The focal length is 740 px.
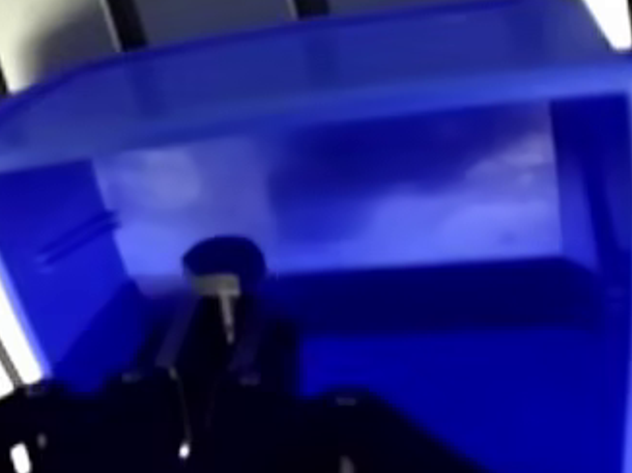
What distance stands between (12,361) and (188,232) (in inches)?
4.09

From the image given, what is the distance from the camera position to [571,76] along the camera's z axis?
9.9 cm

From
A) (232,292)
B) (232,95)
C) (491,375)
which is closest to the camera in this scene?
(232,95)

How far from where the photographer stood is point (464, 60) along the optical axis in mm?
110

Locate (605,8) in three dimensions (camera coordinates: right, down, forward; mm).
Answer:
(67, -54, 157)

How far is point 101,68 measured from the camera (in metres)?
0.178

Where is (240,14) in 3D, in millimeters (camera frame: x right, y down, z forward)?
(-19, -56, 179)

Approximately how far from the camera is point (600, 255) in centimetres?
17.4

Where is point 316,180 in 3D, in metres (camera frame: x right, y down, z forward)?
(0.000, -0.015, 0.195)

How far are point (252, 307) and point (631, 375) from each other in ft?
0.275

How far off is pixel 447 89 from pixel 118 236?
0.140m

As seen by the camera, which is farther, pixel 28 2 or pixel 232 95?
pixel 28 2

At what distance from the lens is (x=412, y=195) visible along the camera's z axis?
0.624ft

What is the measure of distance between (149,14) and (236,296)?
0.078 m

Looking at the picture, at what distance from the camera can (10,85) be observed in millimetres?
204

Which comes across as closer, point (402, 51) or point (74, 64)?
point (402, 51)

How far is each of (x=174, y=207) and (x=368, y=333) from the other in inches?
2.58

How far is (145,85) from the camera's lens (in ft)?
0.470

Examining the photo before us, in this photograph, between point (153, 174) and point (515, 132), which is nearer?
point (515, 132)

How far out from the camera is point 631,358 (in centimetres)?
12.1

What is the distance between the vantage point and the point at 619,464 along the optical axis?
0.148 meters

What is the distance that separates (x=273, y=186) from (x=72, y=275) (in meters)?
0.065

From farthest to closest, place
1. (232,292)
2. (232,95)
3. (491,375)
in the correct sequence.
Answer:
(491,375), (232,292), (232,95)
